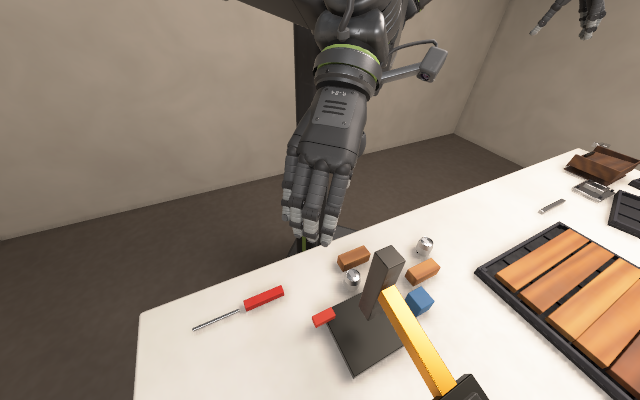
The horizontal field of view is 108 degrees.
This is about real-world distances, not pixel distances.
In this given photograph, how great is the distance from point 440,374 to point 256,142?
198.2 cm

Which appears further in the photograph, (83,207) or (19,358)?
(83,207)

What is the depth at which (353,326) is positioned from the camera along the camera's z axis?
527mm

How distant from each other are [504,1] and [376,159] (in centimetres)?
193.7

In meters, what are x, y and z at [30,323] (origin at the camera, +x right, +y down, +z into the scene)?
(-1.506, 0.643, 1.222)

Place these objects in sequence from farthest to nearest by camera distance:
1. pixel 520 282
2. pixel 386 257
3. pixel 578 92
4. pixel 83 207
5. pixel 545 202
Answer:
pixel 578 92 > pixel 83 207 > pixel 545 202 > pixel 520 282 > pixel 386 257

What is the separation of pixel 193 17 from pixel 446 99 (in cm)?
263.8

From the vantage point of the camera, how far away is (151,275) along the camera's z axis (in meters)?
1.45

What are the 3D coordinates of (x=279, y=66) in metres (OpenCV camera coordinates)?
(-0.301, -0.992, 1.745)

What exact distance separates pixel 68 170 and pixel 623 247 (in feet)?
9.14

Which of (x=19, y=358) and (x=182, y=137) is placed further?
(x=182, y=137)

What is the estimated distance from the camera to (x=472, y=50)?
250.2 cm

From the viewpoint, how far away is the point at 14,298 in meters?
1.32

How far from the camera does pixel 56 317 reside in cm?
124.9

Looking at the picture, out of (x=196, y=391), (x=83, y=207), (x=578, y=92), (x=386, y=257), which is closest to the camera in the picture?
(x=386, y=257)

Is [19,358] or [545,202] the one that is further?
[19,358]

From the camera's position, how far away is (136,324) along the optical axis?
4.056 feet

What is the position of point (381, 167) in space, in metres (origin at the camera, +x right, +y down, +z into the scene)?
(0.654, -0.345, 2.496)

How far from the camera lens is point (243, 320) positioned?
0.56 metres

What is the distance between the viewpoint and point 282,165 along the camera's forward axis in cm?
228.4

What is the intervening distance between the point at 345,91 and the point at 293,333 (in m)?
0.53

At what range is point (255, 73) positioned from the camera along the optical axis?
1.70 meters

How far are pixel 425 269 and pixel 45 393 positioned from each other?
1.65 m
